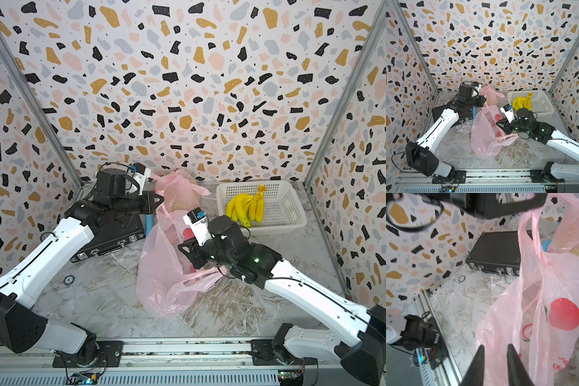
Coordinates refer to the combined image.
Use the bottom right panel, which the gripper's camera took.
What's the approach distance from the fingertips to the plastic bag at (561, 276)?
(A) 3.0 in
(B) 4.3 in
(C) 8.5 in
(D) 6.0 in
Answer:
(B)
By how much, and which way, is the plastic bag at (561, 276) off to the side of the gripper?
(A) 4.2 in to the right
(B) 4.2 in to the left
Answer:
(A)
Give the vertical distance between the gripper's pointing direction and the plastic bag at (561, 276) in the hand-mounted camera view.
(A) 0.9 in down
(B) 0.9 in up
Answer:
(B)
